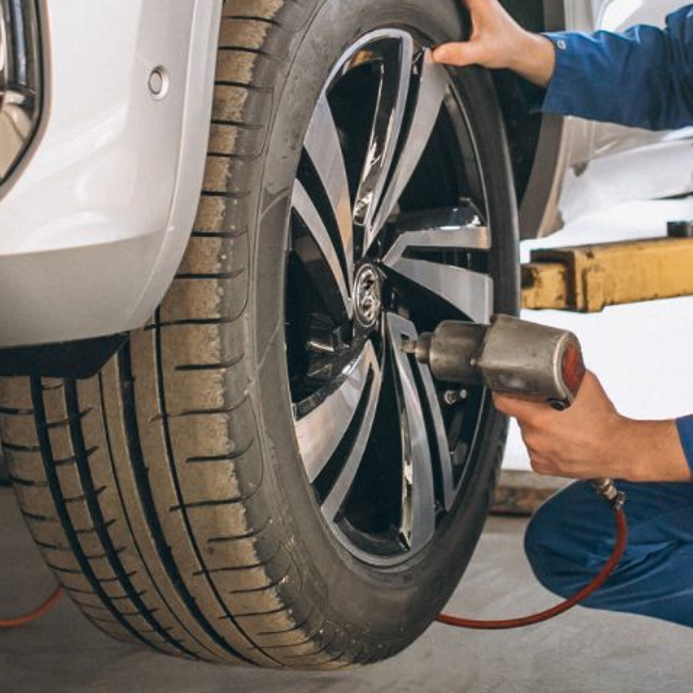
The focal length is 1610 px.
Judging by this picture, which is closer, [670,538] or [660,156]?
[670,538]

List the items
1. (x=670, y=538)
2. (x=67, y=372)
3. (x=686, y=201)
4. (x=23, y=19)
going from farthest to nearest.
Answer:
(x=686, y=201)
(x=670, y=538)
(x=67, y=372)
(x=23, y=19)

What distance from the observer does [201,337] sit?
1368 mm

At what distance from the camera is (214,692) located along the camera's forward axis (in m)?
1.86

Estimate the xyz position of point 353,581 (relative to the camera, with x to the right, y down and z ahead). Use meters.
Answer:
(0.01, 0.22, 1.56)

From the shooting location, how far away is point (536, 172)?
205 centimetres

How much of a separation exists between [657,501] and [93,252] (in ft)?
2.60

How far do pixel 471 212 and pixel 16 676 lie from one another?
0.76 m

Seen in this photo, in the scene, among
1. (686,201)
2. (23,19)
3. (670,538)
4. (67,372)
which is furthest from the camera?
(686,201)

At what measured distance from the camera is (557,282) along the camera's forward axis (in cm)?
225

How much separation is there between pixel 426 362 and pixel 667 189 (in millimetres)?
1120

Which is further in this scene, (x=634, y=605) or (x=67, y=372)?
(x=634, y=605)

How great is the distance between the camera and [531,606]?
2.12 m

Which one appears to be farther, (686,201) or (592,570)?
(686,201)

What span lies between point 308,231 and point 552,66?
502 mm

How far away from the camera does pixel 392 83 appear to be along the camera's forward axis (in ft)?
5.48

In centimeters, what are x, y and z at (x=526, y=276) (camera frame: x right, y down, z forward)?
(25, -10, 226)

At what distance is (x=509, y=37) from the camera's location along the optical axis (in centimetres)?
183

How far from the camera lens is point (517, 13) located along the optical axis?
79.7 inches

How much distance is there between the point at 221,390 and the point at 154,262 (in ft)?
0.53

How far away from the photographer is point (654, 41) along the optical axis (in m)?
1.95

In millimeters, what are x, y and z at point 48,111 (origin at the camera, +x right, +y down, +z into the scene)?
(-213, -169, 1156)

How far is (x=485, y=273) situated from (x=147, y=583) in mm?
574
